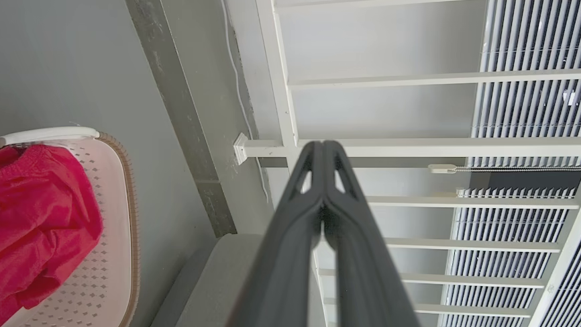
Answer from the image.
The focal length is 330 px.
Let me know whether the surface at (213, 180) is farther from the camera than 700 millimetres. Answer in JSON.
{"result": true}
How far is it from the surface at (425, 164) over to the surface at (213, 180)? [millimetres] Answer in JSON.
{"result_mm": 647}
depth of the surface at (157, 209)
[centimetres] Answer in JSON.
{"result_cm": 74.3}
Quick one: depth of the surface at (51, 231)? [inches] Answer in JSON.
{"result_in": 15.9}
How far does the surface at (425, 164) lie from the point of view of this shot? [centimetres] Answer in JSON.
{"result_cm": 102.6}
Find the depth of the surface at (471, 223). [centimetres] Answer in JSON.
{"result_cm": 99.4}
